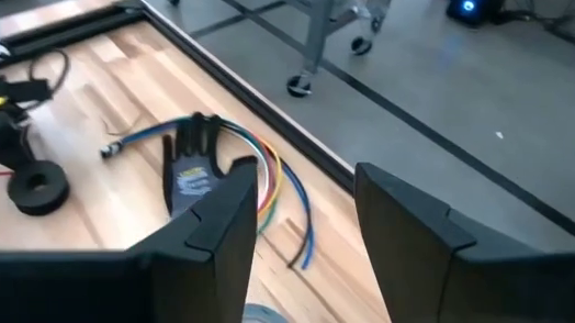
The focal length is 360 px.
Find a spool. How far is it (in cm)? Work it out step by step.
Position in the image: (37, 186)
Endpoints: (26, 165), (50, 212)
Apparent span = √((50 - 26)² + (212 - 165)²) = 53 px
Actual span ≈ 7.5 cm
Distance from the camera = focal length × actual span / apparent span = 360 × 7.5 / 53 = 50.9 cm
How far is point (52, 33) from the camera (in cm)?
74.0
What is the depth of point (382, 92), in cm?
197.8
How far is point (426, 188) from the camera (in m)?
1.570
